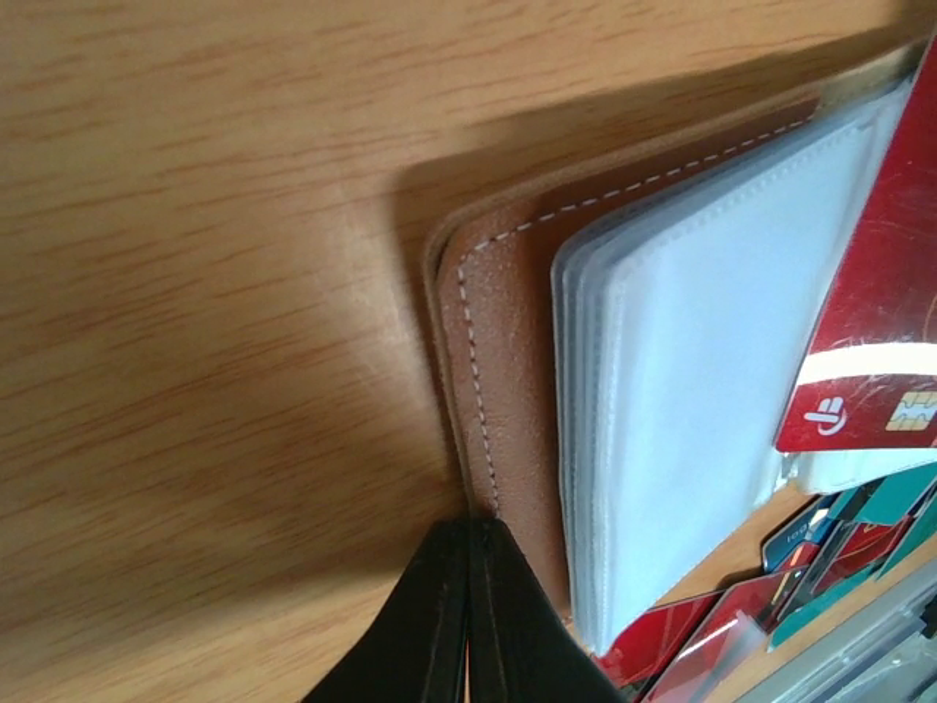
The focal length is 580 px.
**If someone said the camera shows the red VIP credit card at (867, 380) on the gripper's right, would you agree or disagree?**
agree

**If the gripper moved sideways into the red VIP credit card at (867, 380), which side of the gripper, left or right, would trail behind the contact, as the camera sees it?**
left

